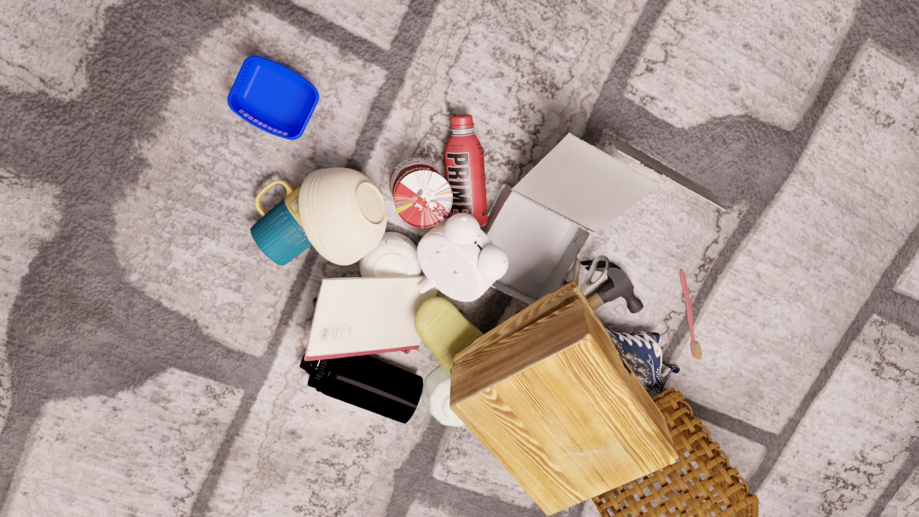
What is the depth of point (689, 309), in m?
1.204
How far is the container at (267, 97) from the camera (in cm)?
96.7
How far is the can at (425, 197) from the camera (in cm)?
101.2
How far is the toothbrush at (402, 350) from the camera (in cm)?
112.1
